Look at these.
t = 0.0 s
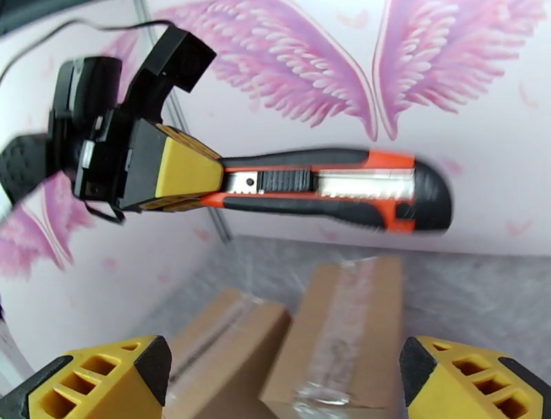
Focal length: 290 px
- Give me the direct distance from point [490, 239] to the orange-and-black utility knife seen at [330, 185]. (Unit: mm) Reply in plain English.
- The real-world distance between point [490, 239] and the orange-and-black utility knife seen at [330, 185] is approximately 554 mm.
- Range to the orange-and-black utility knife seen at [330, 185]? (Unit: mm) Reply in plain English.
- Along the camera's viewing axis, the orange-and-black utility knife seen at [330, 185] is 146 mm out.
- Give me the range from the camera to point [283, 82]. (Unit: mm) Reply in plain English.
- In this image, the depth of point [283, 82] is roughly 616 mm.
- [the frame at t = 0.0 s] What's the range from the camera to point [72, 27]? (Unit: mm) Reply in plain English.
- Point [72, 27] appears at a camera distance of 531 mm.
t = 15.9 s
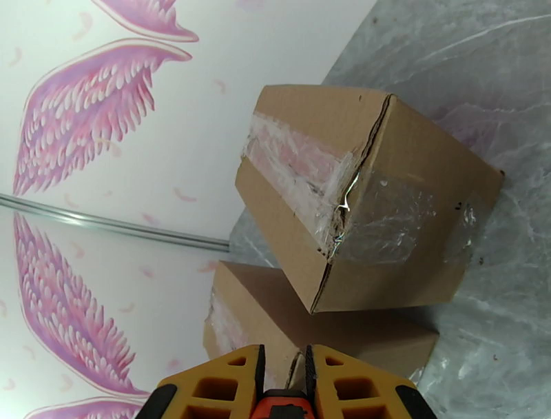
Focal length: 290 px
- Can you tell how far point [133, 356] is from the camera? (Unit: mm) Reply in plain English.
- The picture puts point [133, 356] at a depth of 630 mm.
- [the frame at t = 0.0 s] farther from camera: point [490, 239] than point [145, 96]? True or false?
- true
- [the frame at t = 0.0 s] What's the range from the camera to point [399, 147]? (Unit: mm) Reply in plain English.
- The range from the camera to point [399, 147] is 542 mm.
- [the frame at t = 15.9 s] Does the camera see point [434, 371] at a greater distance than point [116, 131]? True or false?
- false
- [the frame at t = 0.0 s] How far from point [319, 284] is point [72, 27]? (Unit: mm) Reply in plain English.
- Point [319, 284] lies at a distance from point [72, 27] of about 951 mm.
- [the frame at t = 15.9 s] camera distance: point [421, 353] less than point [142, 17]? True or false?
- true
